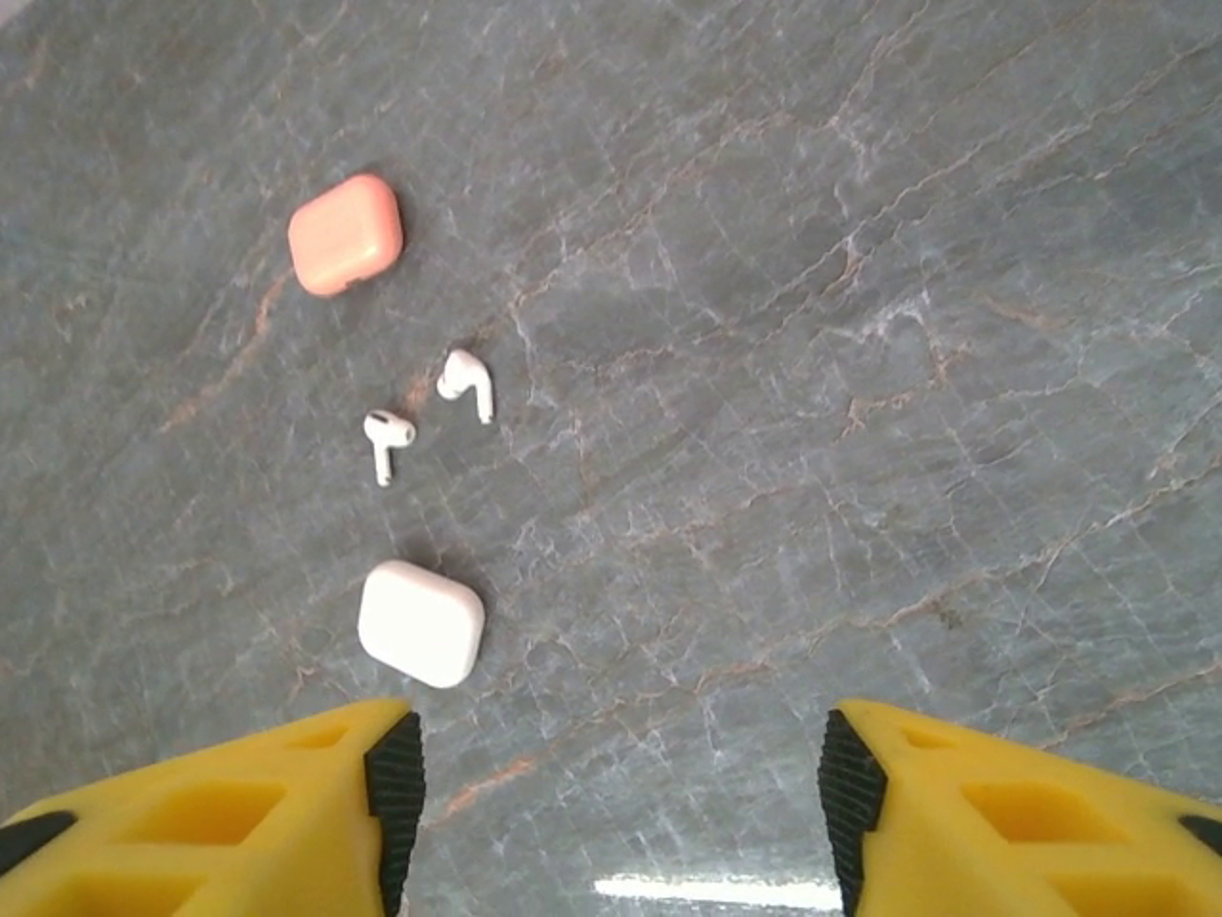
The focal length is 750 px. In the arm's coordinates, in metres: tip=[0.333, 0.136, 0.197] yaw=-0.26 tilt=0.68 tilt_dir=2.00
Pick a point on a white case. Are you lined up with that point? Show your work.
White case: at (421, 621)
Where the gripper would land if it went straight down: (864, 581)
Error right in the image ≈ -0.175 m
Error up in the image ≈ -0.024 m
Image right, in the arm's axes = (cos(yaw), sin(yaw)) = (cos(-0.26), sin(-0.26)) = (0.966, -0.257)
Image up, in the arm's axes = (-sin(yaw), cos(yaw)) = (0.257, 0.966)
Move = error right * image right + error up * image up = -0.175 * (0.966, -0.257) + (-0.024) * (0.257, 0.966) = (-0.175, 0.022) m
Goal = tip + move = (0.333, 0.136) + (-0.175, 0.022) = (0.158, 0.158) m
Length of the move = sqrt((-0.175)^2 + 0.022^2) = 0.176 m
Lined up (within 0.02 m)? 0.176 >= 0.02, so no
